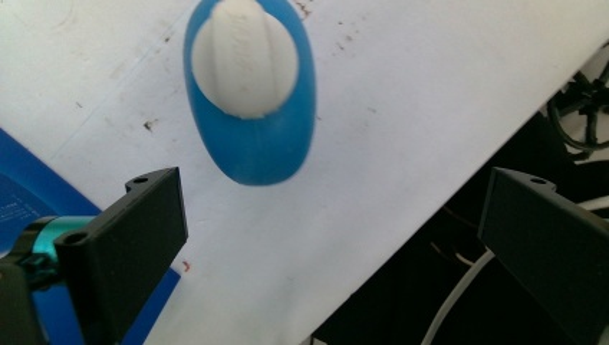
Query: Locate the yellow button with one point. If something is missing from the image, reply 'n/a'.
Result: n/a
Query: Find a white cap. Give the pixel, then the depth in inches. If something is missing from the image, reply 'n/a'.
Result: 244,58, 3.5 in
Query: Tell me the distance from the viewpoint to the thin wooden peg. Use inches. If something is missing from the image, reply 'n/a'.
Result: n/a
